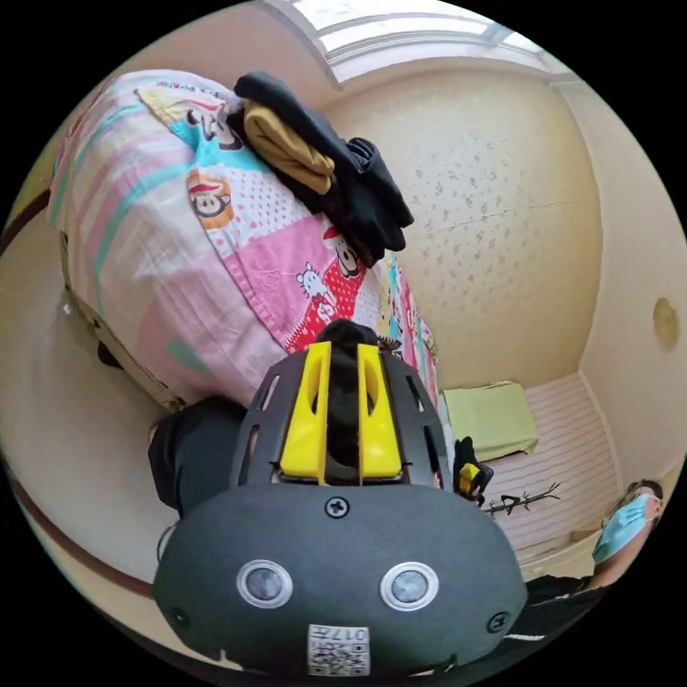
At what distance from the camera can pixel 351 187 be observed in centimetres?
34.7

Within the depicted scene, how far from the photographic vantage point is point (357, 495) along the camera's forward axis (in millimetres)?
49

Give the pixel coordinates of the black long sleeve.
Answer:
[344,399]

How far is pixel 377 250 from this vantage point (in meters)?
0.486

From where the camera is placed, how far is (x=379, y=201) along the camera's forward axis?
38.3 centimetres

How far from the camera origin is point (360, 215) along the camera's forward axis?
381 mm

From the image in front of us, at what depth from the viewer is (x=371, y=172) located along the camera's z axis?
1.049ft

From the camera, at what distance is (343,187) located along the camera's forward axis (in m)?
0.352

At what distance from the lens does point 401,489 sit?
0.164ft

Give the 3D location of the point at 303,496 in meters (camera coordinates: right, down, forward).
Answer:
(-0.012, 0.042, 0.048)
